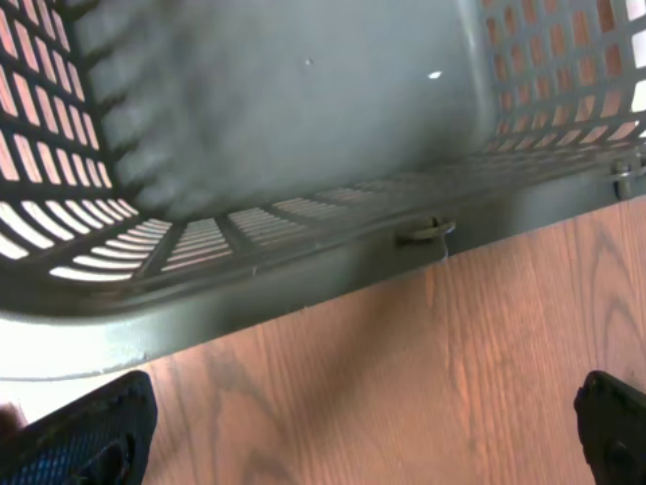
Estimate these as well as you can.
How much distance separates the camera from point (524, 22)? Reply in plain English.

The depth at point (524, 22) is 38.5 centimetres.

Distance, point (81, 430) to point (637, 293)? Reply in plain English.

Between point (81, 430) and point (637, 293), the distance is 64.7 centimetres.

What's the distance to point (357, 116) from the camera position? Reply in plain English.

The camera's distance to point (357, 116) comes out to 42.4 centimetres.

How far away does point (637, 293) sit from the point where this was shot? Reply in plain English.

Looking through the camera, point (637, 293) is about 53.7 centimetres away.

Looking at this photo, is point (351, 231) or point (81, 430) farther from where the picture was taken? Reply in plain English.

Comparing point (81, 430) and point (351, 231), the more distant object is point (351, 231).

